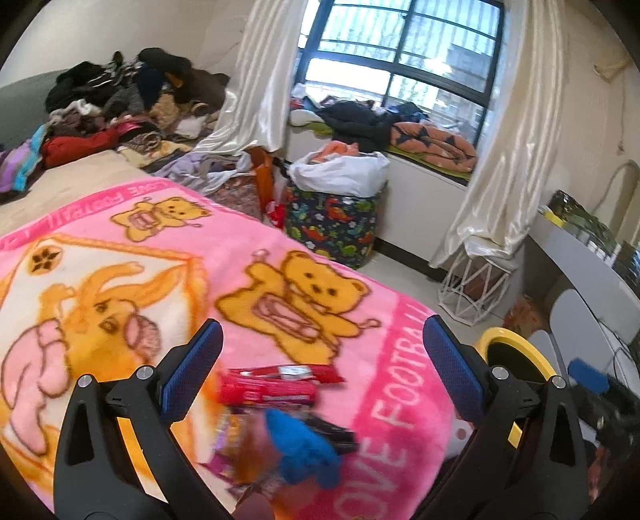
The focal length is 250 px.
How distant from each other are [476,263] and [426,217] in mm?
419

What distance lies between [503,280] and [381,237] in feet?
2.722

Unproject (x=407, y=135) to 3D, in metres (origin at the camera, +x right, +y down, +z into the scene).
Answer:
(0.526, -0.717, 1.297)

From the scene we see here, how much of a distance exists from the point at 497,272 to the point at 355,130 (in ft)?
3.744

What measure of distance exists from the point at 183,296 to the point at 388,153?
1410mm

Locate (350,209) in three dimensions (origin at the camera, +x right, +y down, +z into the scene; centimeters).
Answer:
(14.2, -21.0, 113.0)

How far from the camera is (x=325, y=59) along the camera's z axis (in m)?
1.912

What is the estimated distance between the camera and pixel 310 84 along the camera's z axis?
209.9 centimetres

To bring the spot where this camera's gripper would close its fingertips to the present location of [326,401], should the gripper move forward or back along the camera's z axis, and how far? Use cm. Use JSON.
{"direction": "forward", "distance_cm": 9.1}

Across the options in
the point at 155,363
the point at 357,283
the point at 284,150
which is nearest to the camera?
the point at 155,363

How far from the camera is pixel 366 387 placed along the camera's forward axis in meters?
0.246

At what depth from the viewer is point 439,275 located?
1466 millimetres

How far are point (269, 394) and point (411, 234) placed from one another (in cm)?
146.2

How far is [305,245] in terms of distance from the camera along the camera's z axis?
1323mm

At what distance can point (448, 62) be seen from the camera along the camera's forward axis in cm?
144.8

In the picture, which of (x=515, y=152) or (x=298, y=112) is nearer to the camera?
(x=515, y=152)

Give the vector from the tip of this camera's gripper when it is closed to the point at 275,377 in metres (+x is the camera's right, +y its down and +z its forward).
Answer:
(-0.042, 0.082, 0.079)

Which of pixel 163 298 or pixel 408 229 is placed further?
pixel 408 229

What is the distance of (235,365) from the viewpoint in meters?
0.225

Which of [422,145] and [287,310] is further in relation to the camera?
[422,145]

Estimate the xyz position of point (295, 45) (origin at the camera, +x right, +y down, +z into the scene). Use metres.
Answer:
(-0.164, -1.392, 1.200)

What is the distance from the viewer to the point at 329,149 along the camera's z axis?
1.162m

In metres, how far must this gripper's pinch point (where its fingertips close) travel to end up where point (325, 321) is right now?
0.209

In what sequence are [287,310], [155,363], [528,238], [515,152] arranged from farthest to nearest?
[528,238]
[515,152]
[287,310]
[155,363]

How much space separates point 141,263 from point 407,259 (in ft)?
4.932

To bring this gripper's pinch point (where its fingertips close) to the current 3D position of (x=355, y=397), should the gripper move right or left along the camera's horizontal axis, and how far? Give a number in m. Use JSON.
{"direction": "right", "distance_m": 0.039}

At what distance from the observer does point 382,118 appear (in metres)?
1.322
